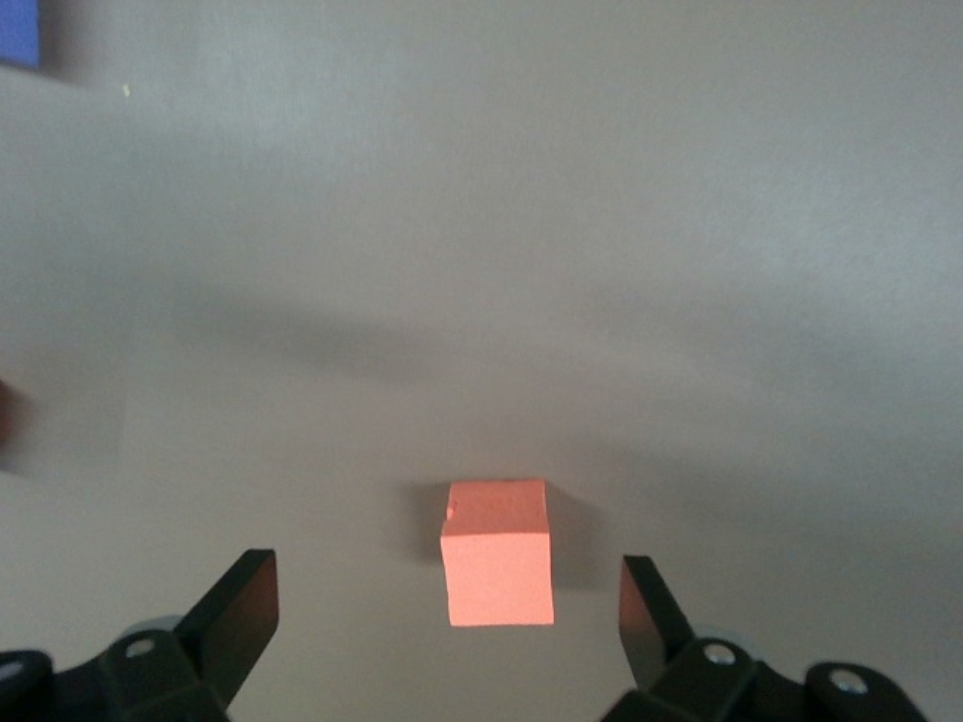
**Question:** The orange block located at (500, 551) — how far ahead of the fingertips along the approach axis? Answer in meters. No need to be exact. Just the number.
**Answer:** 0.15

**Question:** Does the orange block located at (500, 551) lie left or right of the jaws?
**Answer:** right

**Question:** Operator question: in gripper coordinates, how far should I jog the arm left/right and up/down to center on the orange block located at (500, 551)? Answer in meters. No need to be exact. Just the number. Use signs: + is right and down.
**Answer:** 0.02, 0.05

